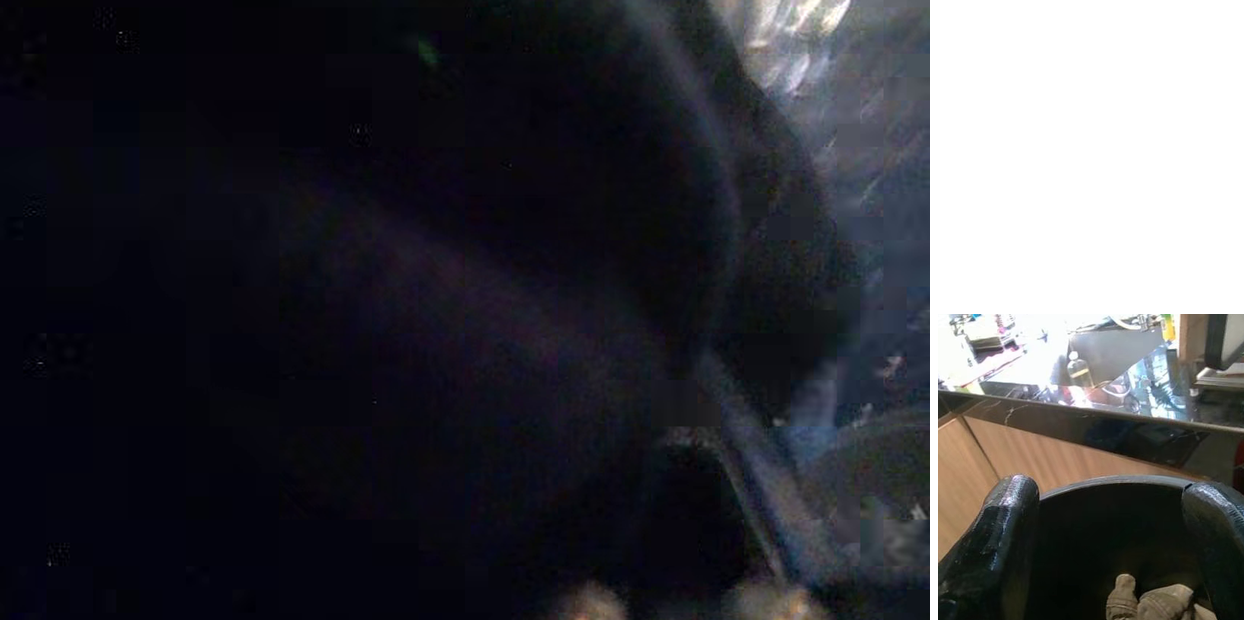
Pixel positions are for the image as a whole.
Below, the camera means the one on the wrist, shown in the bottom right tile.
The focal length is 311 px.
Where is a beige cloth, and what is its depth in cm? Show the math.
Location: (1151, 613)
Edges: (1106, 609), (1207, 609)
Span in pixels = 1207 - 1106 = 101 px
Physical span: about 10.1 cm
Depth = focal length * physical span / span in pixels = 311 * 10.1 / 101 = 31.1 cm
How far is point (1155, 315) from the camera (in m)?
0.879
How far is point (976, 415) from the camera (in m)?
1.050
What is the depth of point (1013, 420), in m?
0.892
